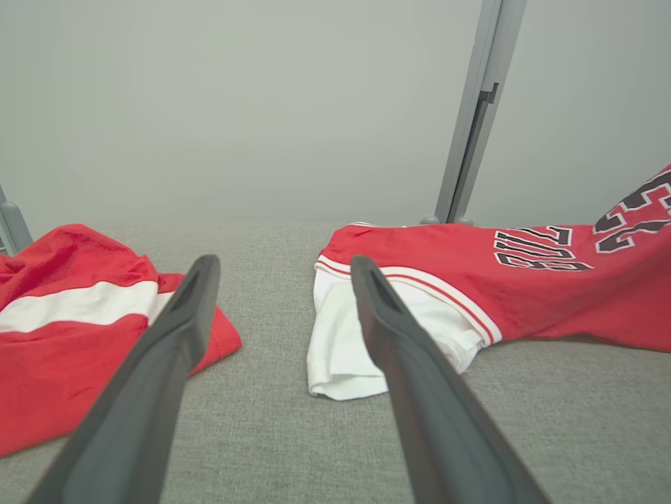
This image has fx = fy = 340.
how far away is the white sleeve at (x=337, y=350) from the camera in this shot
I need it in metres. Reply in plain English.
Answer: That's 0.23 m.
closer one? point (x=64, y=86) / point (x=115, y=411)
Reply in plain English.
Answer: It's point (x=115, y=411).
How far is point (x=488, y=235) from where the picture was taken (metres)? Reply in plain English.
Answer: Estimated at 0.34 m.
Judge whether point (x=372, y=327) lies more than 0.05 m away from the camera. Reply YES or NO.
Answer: YES
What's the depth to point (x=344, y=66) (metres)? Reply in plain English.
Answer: About 0.59 m.
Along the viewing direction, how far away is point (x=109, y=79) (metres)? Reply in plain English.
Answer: Estimated at 0.58 m.
